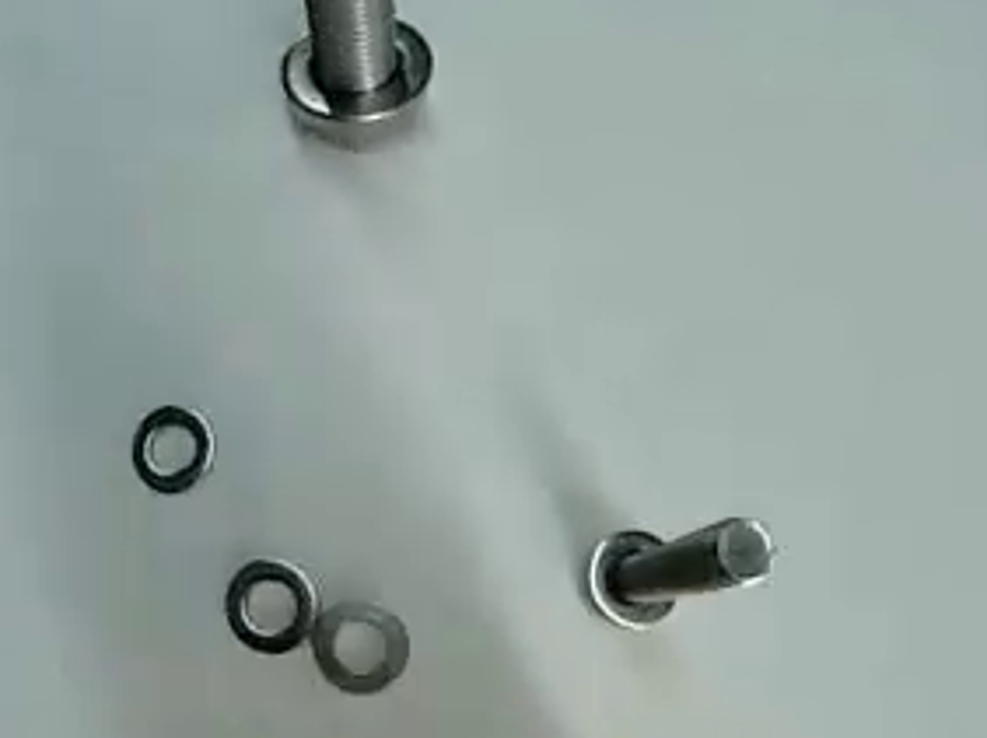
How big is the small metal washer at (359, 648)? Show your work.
Actual span: about 1.9 cm
Edge pixels: (313, 648), (407, 648)
Span in pixels = 407 - 313 = 94 px
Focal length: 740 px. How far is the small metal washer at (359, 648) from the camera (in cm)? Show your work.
Distance from the camera = focal length * actual span / span in pixels = 740 * 1.9 / 94 = 15.0 cm
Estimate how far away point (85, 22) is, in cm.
19.2
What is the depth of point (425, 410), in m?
0.159
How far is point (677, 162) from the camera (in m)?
0.179
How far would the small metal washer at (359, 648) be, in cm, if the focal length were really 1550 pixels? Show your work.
Distance from the camera = focal length * actual span / span in pixels = 1550 * 1.9 / 94 = 31.3 cm
